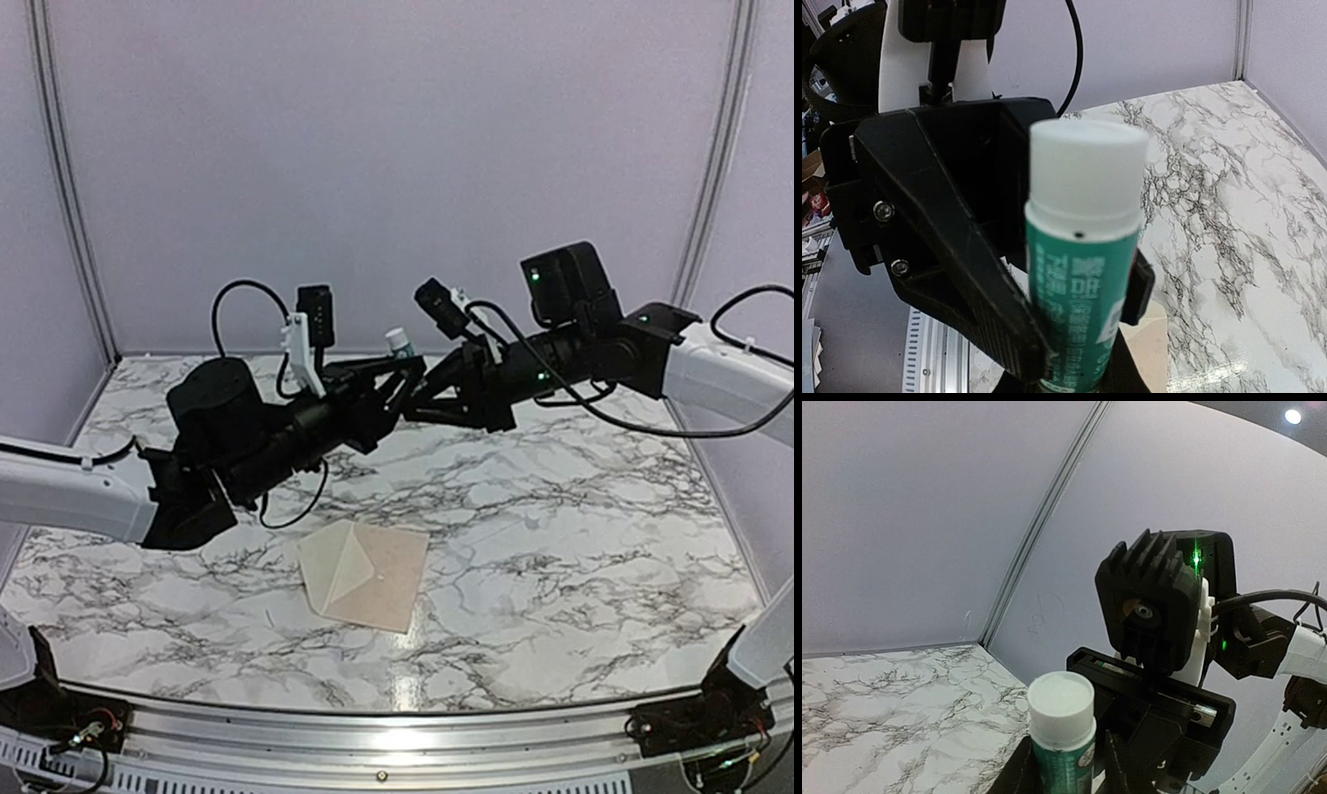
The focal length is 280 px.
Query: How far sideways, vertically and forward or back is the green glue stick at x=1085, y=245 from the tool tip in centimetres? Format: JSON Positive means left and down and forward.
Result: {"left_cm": -0.3, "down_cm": -6.2, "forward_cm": -2.6}
